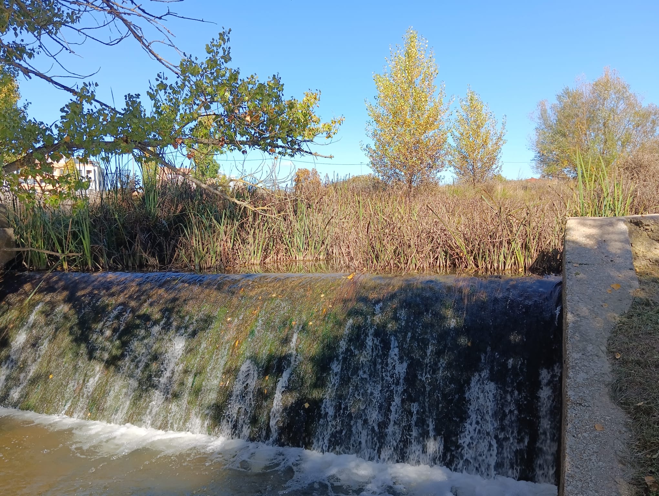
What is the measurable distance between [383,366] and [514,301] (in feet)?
3.92

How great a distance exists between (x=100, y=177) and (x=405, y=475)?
24.3ft

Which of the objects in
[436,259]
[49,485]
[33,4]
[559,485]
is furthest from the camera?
[436,259]

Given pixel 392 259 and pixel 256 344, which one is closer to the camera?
pixel 256 344

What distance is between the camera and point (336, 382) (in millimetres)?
4051

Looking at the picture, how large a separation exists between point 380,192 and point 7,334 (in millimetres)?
5698

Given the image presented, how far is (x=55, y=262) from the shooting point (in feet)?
25.1

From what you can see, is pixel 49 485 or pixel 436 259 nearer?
pixel 49 485

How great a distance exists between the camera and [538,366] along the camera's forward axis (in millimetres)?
3580

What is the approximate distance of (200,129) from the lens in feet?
15.7

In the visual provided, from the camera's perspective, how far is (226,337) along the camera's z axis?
4.64 m

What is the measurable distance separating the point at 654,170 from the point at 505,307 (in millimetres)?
7789

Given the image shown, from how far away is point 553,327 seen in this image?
12.3 feet

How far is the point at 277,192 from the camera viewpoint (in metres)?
8.15

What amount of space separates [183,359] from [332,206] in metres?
3.81

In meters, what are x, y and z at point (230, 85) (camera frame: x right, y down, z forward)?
(-0.93, -1.53, 4.68)

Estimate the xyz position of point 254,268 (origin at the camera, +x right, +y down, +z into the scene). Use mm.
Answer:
(-1105, 302, 7301)

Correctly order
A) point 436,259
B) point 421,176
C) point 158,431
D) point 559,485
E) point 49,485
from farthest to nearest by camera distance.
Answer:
point 421,176, point 436,259, point 158,431, point 49,485, point 559,485

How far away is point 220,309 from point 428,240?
113 inches

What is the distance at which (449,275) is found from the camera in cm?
517

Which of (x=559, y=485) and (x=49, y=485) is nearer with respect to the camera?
(x=559, y=485)

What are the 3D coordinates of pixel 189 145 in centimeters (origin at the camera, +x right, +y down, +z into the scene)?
(-135, -99, 476)

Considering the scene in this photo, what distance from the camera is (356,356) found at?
412 cm
